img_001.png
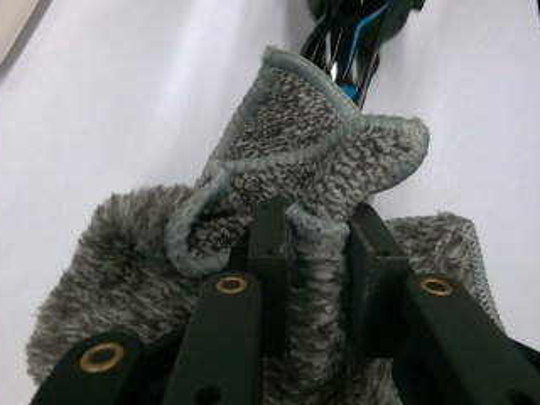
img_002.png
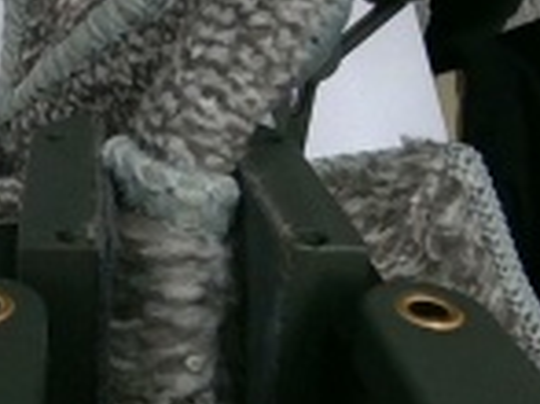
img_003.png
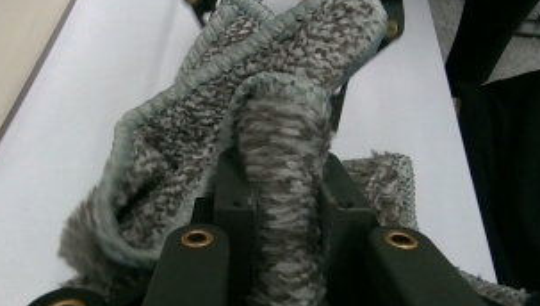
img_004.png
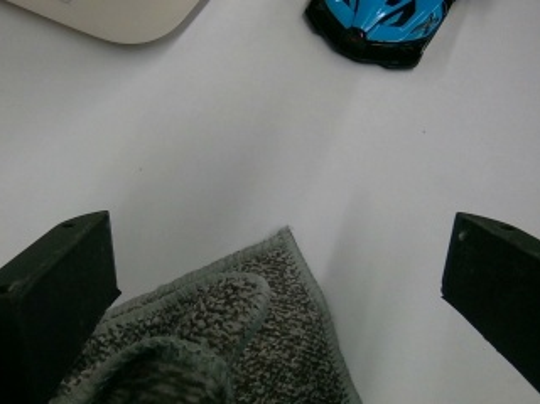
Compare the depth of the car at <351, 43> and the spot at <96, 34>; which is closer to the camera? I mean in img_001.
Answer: Looks like the car at <351, 43>.
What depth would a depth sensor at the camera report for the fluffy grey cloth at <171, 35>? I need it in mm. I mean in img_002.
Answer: Estimated at 105 mm.
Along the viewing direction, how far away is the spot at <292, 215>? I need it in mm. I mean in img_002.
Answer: Around 85 mm.
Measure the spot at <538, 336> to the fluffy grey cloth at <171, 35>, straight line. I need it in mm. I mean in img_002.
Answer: ~59 mm
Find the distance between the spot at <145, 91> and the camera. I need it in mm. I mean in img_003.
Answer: I'd say 272 mm.
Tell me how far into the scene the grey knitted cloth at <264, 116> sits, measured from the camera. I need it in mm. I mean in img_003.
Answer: I'd say 91 mm.
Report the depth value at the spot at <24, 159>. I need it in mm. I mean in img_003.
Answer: 239 mm from the camera.
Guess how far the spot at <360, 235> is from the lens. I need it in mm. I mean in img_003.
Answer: Roughly 79 mm from the viewpoint.
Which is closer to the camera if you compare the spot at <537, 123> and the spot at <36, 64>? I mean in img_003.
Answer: The spot at <36, 64>.
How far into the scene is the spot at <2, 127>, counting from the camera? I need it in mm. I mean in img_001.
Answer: Somewhere near 204 mm.
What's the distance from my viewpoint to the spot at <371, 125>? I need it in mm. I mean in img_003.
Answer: Depth: 273 mm.
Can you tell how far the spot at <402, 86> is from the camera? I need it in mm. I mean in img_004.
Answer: Maybe 195 mm.
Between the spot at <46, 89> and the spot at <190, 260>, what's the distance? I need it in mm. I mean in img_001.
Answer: It's about 173 mm.
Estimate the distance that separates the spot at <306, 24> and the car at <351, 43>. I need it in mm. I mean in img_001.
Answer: approx 84 mm
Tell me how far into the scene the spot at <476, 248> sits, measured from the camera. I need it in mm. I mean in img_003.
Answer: Somewhere near 236 mm.
